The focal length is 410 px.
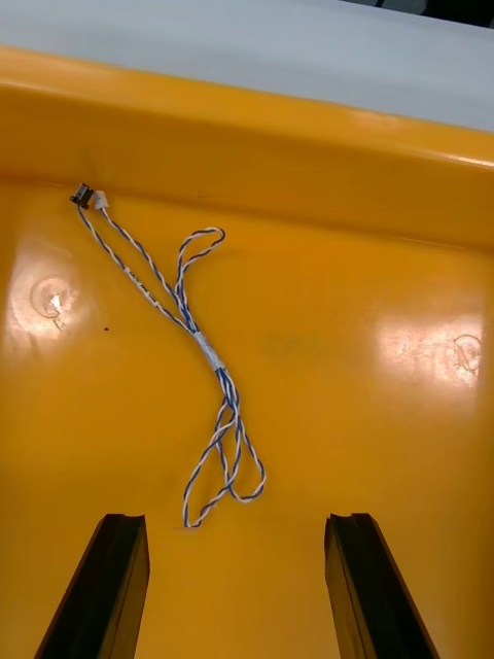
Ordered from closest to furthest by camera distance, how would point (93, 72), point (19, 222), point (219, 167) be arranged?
point (93, 72) < point (219, 167) < point (19, 222)

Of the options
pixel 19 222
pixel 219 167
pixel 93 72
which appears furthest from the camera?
pixel 19 222

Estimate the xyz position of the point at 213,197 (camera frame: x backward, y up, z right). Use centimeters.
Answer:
(-20.1, 6.5, -1.2)

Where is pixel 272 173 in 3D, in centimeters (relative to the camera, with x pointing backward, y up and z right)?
(-17.7, 6.8, 1.5)

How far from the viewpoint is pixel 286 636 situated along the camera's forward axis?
19.0cm

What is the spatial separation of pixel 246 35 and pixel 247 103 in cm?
11.3

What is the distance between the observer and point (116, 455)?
192 millimetres

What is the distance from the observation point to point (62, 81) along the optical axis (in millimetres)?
146

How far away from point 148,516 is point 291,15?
0.930ft

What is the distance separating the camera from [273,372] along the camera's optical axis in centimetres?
20.3

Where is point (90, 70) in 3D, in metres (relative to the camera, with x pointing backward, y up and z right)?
(-0.148, 0.095, -0.055)

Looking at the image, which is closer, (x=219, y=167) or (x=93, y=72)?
(x=93, y=72)

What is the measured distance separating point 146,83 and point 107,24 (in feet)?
0.371

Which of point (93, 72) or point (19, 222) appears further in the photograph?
point (19, 222)

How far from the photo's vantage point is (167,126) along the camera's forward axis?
156 millimetres

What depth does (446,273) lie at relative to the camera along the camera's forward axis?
218mm

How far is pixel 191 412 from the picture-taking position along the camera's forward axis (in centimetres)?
19.7

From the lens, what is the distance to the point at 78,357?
19.6 centimetres

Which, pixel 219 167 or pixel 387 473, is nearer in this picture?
pixel 219 167

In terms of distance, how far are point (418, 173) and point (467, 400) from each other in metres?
0.119

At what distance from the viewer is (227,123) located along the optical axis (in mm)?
152

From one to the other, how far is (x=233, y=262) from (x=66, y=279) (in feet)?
0.273

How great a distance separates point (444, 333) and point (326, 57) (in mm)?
170
